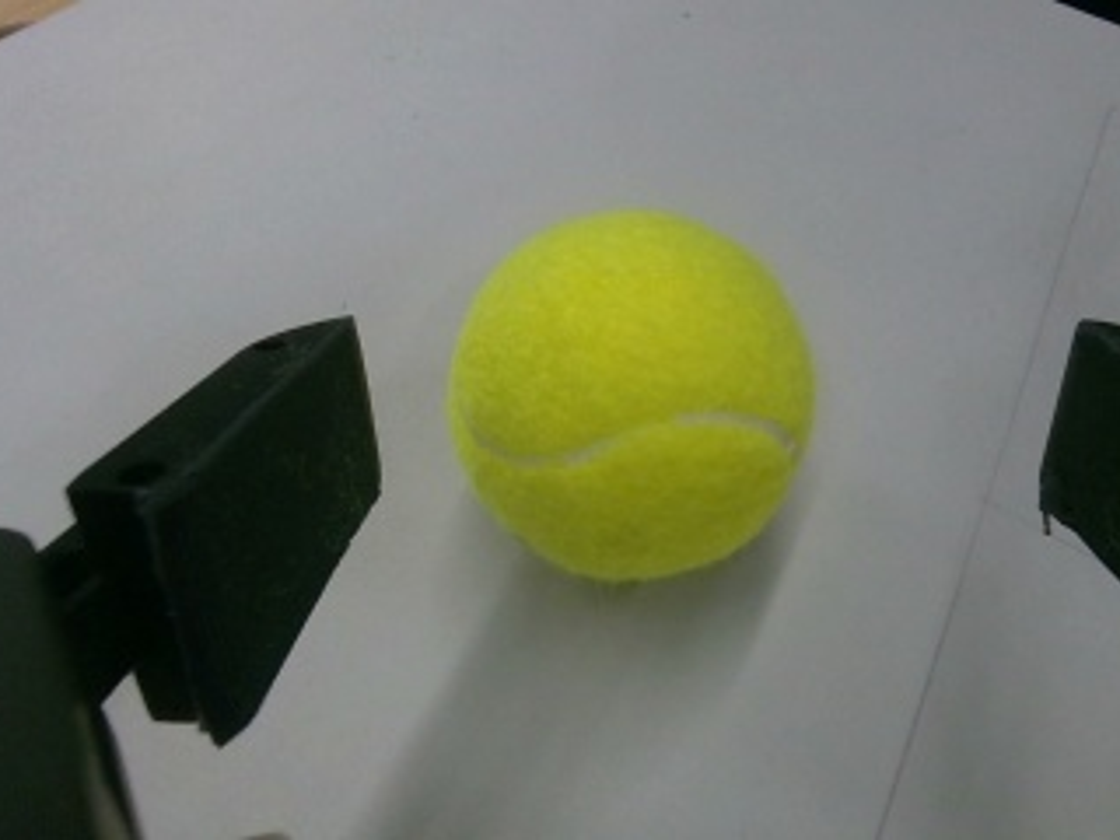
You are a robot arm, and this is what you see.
**Quick one: is the yellow tennis ball under 47 millimeters wide? Return a boolean.**
false

